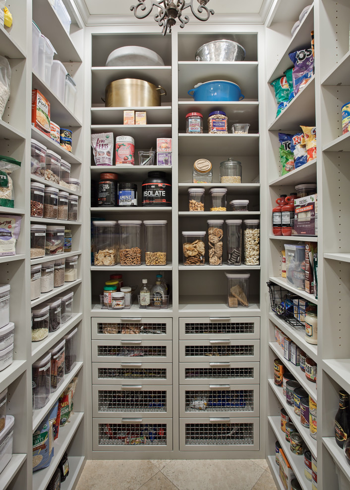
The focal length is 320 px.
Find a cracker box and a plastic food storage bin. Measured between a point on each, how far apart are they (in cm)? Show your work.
Cracker box: pixel (40, 112), depth ≈ 167.2 cm
Plastic food storage bin: pixel (41, 381), depth ≈ 168.5 cm
Gap across the image ≈ 139.3 cm
Depth gap = 168.5 − 167.2 = 1.3 cm
Total distance = √(gap across the image² + depth gap²) = √(139.3² + 1.3²) = 139.3 cm
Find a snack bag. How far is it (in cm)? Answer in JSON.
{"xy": [302, 68], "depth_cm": 180.5}
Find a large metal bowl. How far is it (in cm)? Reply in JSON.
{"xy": [221, 51], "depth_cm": 216.2}
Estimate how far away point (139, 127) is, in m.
2.200
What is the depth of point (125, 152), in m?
2.216
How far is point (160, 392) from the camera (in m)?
2.286
